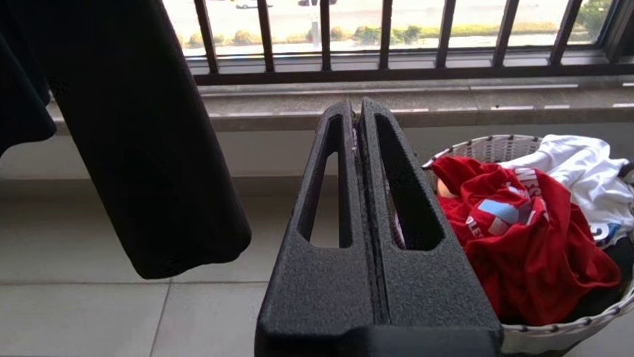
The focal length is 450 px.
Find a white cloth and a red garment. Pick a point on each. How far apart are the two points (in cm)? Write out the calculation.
White cloth: at (572, 157), depth: about 73.6 cm
Red garment: at (541, 264), depth: about 55.2 cm
Difference across the image: about 18.9 cm
Depth difference = 73.6 - 55.2 = 18.4 cm
Total distance = sqrt(difference across the image^2 + depth difference^2) = sqrt(18.9^2 + 18.4^2) = 26.4 cm
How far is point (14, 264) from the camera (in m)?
1.047
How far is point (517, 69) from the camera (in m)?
0.978
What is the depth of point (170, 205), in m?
0.374
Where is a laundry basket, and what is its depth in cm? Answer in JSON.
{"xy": [535, 344], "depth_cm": 59.4}
